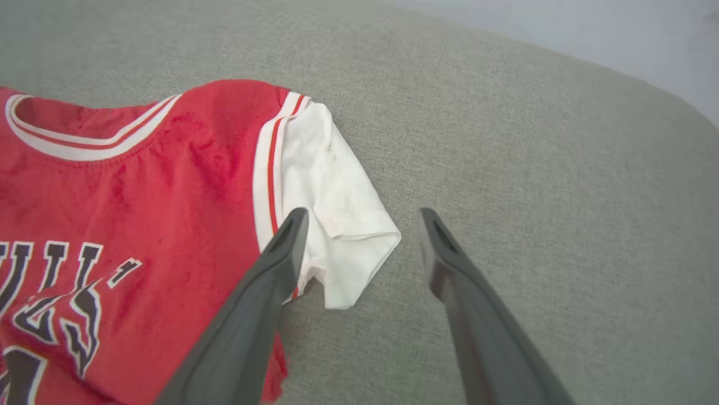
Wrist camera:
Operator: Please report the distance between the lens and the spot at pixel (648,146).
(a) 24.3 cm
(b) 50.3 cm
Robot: a
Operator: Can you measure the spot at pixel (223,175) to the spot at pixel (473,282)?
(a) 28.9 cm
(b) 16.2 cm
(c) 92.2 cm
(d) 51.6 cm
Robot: b
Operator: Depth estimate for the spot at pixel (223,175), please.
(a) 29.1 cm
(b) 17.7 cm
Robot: b
